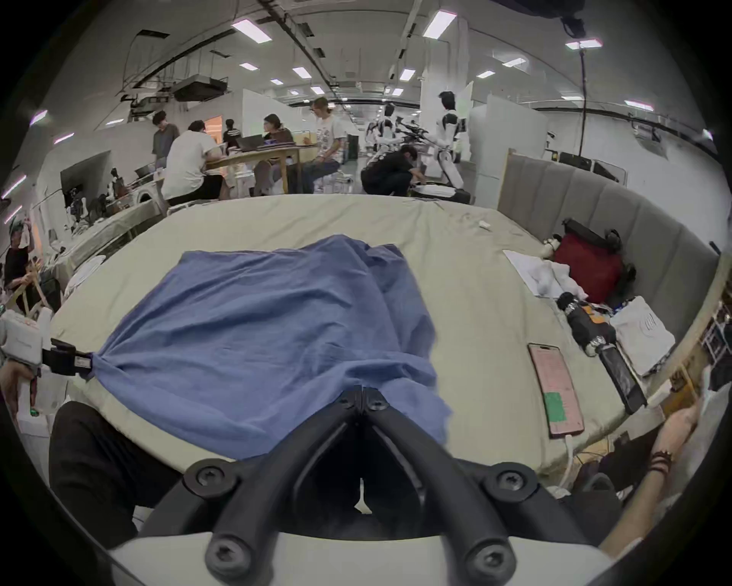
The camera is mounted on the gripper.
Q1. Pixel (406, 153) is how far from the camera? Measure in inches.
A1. roughly 82.6 inches

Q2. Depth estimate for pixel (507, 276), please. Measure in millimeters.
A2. roughly 464 millimeters

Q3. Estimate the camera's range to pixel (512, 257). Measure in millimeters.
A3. roughly 547 millimeters

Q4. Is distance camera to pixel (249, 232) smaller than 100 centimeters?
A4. yes

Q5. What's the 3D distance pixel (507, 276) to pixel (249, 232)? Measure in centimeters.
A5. roughly 74.9 centimeters

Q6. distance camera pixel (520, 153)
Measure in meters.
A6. roughly 0.757 meters

